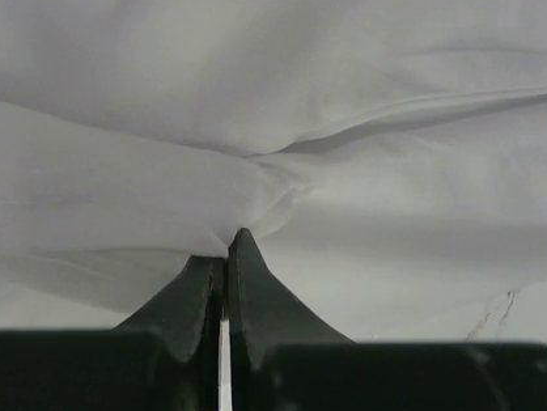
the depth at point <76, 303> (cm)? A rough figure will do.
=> That's 17 cm.
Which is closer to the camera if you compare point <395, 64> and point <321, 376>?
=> Point <321, 376> is closest.
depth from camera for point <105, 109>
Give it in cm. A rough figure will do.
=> It's roughly 15 cm from the lens.
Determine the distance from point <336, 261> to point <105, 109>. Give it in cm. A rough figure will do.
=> That's roughly 10 cm.
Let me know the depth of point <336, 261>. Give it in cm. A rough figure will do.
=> I'd say 20 cm.
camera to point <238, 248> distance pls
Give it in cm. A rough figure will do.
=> It's about 13 cm away.
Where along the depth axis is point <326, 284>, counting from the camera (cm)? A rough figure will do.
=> Roughly 20 cm from the viewpoint.
